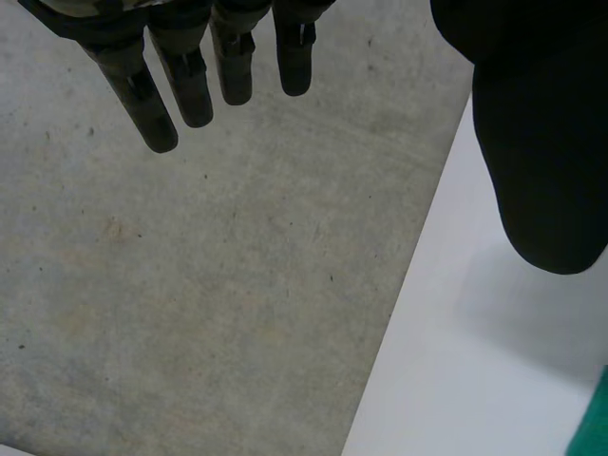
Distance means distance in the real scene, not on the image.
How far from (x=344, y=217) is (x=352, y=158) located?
8.6 cm

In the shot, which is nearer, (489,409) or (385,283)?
(489,409)

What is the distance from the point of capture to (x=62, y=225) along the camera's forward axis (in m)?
0.51

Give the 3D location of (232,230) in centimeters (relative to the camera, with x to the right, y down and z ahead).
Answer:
(-10.3, -0.1, 52.7)

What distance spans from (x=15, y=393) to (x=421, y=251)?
1.926 ft

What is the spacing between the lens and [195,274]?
1.714 ft

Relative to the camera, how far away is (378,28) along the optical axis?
1.793 feet

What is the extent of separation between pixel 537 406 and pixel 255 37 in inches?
21.25

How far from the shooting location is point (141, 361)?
20.30 inches

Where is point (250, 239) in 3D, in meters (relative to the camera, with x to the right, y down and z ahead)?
(-0.077, 0.012, 0.528)

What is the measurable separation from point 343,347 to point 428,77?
1.361 ft

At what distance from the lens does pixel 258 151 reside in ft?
1.75

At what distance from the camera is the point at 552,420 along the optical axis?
208 millimetres

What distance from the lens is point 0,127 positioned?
1.676ft

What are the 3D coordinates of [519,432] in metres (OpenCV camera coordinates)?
(0.131, 0.124, 0.226)

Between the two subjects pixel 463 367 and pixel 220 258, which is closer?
pixel 463 367

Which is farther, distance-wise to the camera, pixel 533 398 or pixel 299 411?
pixel 299 411

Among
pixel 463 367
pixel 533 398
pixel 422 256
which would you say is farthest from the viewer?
pixel 422 256

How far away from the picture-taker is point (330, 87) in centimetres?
54.0

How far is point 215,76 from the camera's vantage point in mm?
531

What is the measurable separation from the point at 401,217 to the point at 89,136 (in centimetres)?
45.6

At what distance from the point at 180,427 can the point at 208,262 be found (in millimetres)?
234

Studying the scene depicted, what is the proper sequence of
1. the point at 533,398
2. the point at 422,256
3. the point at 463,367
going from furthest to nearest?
1. the point at 422,256
2. the point at 463,367
3. the point at 533,398
